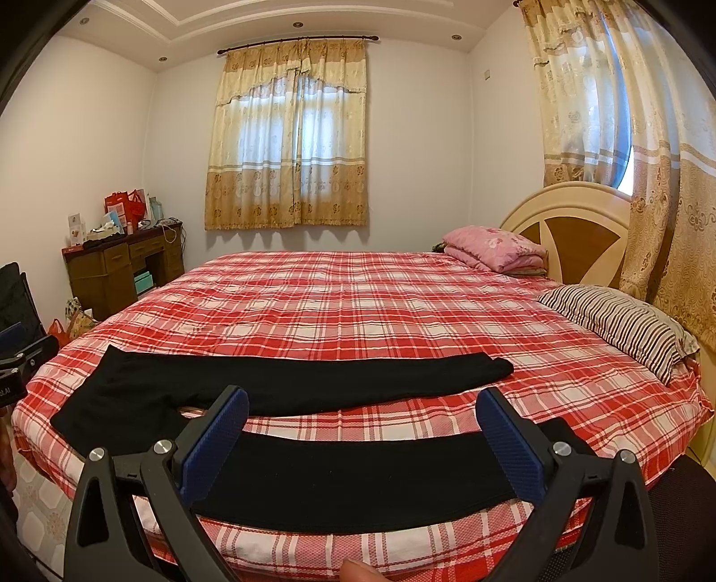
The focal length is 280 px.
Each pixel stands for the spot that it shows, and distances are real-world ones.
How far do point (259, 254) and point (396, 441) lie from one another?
1423 millimetres

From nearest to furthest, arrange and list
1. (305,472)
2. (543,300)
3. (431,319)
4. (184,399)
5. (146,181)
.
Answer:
(305,472) < (184,399) < (431,319) < (543,300) < (146,181)

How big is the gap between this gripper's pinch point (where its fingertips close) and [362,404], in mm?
303

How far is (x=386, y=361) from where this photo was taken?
0.533 meters

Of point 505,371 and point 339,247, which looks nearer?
point 505,371

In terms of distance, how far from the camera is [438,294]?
3.072ft

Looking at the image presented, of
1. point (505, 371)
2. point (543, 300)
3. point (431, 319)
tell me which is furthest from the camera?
point (543, 300)

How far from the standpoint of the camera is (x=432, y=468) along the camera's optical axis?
0.922 feet

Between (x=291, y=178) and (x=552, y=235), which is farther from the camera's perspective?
(x=291, y=178)

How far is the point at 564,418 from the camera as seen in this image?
1.018 feet

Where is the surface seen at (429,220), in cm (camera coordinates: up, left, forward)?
(80.8, -63.4, 239.9)

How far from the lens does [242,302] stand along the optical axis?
0.812m

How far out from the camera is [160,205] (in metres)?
2.129

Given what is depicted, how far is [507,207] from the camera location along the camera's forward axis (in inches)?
67.48

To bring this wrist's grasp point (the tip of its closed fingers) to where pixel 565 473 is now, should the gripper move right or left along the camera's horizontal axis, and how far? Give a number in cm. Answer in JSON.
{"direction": "right", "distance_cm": 5.9}

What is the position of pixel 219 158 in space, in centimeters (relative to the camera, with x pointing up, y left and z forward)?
(139.6, 131.6, 203.1)

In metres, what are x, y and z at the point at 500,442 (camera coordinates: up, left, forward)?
(-0.053, -0.055, 0.089)

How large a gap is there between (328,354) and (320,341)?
2.24 inches

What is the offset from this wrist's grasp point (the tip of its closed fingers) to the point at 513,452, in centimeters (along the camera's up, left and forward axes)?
(-1.5, -5.4, -5.1)

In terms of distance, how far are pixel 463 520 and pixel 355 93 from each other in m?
2.724

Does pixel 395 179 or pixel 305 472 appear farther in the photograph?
pixel 395 179

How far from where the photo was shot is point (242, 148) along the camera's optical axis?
2030 mm

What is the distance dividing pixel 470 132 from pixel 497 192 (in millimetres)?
806

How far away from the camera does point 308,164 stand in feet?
7.005

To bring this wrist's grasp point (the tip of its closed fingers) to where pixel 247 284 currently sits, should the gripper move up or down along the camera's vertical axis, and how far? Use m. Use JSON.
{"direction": "up", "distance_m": 0.126}

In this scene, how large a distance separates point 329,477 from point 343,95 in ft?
8.679

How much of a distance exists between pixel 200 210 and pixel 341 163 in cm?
142.3
